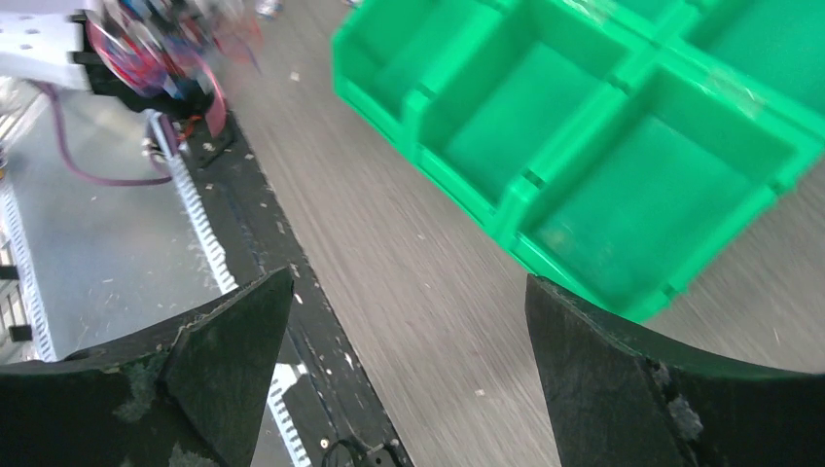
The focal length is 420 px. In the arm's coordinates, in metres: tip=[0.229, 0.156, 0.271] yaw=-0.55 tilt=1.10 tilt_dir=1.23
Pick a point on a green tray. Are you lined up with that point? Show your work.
Green tray: pixel (626, 73)
Where the gripper would land if lowered straight down: (516, 298)
Offset right in the picture ≈ 0.096 m
Offset up in the picture ≈ 0.156 m
Picture right, in the arm's axes = (cos(yaw), sin(yaw)) = (cos(-0.55), sin(-0.55)) = (0.853, -0.523)
Picture up, in the arm's axes = (-sin(yaw), cos(yaw)) = (0.523, 0.853)
Move = offset right · picture right + offset up · picture up = 0.096 · (0.853, -0.523) + 0.156 · (0.523, 0.853) = (0.163, 0.083) m
Target = tip + move = (0.229, 0.156) + (0.163, 0.083) = (0.392, 0.239) m
Length of the move = √(0.163² + 0.083²) = 0.183 m
Lined up (within 0.02 m)? 0.183 ≥ 0.02, so no
